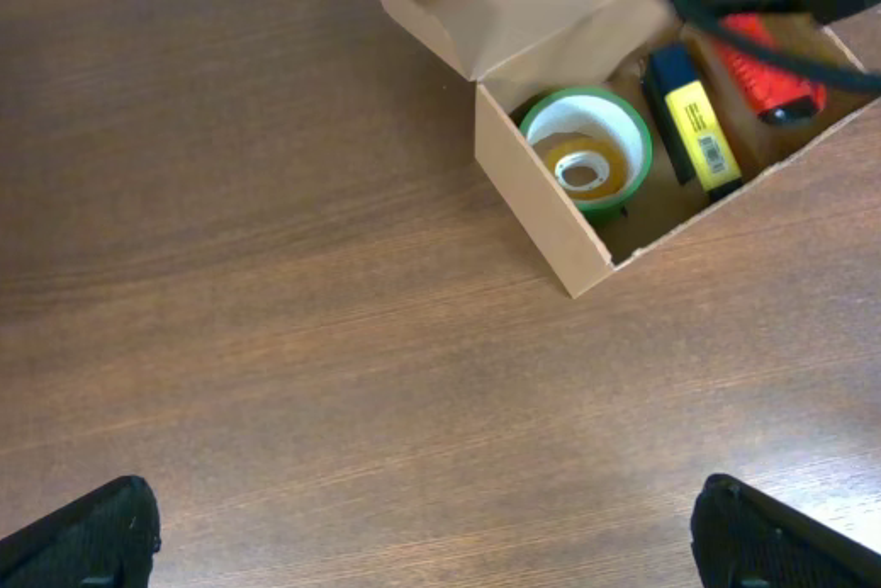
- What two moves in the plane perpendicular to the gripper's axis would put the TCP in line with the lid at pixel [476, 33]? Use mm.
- 27 millimeters right, 75 millimeters up
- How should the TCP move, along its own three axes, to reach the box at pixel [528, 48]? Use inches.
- 2 inches right, 3 inches up, 12 inches forward
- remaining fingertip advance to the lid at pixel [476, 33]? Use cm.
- 31 centimeters
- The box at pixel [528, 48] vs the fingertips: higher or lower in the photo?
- higher
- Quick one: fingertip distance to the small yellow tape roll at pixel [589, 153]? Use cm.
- 36 centimeters
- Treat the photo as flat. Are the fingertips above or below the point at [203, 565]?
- above
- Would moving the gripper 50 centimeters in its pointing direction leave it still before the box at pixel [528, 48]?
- no
